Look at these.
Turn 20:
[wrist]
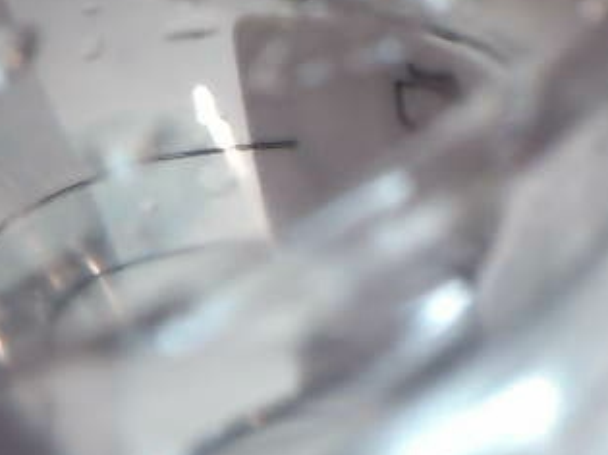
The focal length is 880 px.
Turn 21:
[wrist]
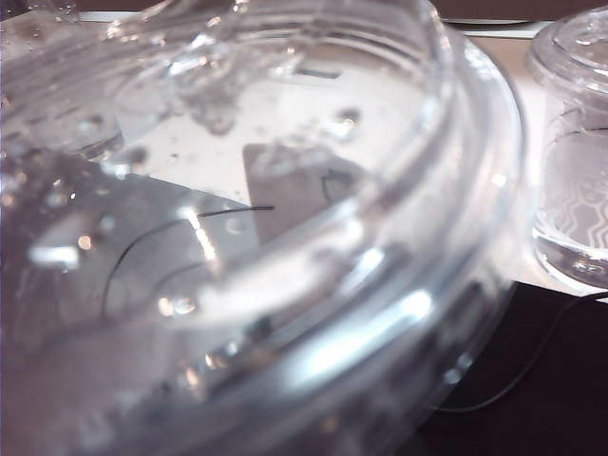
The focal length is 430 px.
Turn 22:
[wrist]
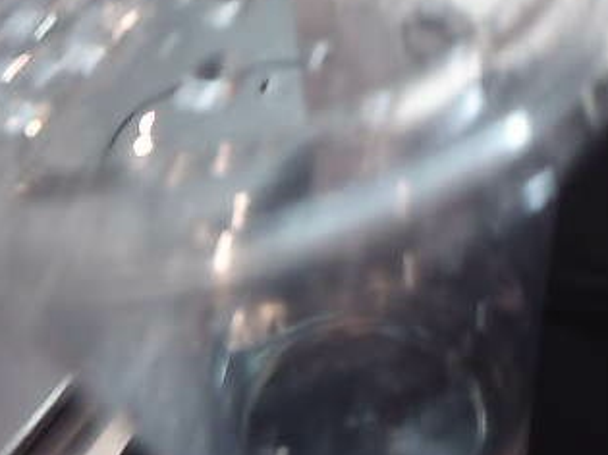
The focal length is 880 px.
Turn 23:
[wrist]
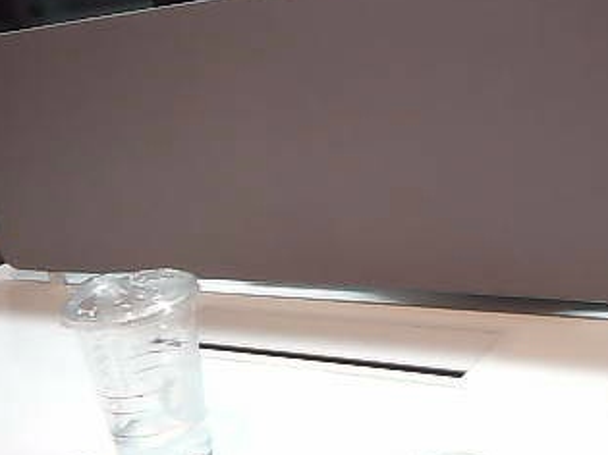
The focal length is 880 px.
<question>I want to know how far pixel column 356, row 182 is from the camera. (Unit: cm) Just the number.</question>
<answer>88.6</answer>
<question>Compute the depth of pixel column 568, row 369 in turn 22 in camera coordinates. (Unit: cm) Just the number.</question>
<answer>18.6</answer>
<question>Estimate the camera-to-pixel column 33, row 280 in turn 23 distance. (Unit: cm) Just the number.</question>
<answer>129.3</answer>
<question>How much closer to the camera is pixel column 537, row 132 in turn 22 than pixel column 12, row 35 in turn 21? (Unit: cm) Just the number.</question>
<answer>58.2</answer>
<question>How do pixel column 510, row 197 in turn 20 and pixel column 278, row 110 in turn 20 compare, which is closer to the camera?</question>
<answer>pixel column 510, row 197 in turn 20</answer>
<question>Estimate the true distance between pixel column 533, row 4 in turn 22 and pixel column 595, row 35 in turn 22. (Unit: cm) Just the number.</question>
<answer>2.6</answer>
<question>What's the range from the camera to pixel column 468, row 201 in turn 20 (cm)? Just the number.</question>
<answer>30.7</answer>
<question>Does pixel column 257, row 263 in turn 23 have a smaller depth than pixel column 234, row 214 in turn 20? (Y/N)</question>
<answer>N.</answer>
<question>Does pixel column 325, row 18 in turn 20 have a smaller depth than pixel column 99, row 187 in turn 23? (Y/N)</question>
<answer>Y.</answer>
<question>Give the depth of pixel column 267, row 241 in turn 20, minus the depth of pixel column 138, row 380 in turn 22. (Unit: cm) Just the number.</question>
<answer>13.3</answer>
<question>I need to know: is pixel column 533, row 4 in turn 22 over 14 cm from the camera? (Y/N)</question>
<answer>Y.</answer>
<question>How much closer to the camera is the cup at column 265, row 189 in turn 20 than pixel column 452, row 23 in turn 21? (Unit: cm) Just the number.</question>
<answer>12.6</answer>
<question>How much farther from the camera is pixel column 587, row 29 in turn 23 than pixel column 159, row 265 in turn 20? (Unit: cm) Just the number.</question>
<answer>35.8</answer>
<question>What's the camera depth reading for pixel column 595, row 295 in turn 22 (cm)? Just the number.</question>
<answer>19.7</answer>
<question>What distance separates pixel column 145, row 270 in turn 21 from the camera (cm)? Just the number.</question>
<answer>31.2</answer>
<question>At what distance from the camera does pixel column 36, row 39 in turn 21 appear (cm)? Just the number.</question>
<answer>76.9</answer>
